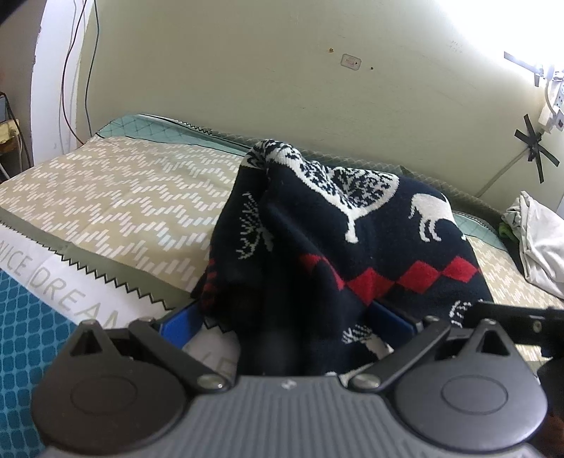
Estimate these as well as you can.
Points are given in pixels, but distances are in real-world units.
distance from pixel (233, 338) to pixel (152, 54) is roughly 52.5 cm
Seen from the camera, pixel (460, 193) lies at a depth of 47.2 cm.
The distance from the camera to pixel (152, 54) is 35.7 cm.
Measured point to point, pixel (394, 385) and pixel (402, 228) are 11.6 cm apart.
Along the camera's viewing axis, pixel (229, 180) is 30.7 cm out.
